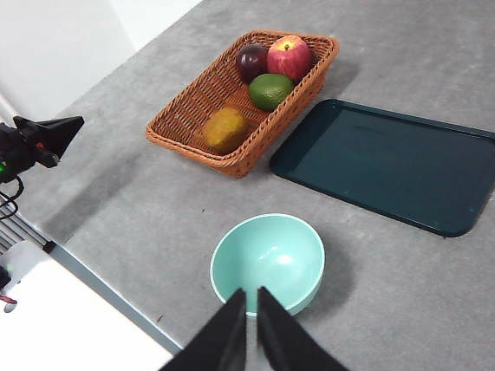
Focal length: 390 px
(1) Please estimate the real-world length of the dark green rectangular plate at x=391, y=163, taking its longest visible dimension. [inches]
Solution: The longest side of the dark green rectangular plate at x=391, y=163 is approximately 10.8 inches.
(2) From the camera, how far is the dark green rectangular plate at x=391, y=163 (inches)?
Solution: The camera sees the dark green rectangular plate at x=391, y=163 at a depth of 19.7 inches.
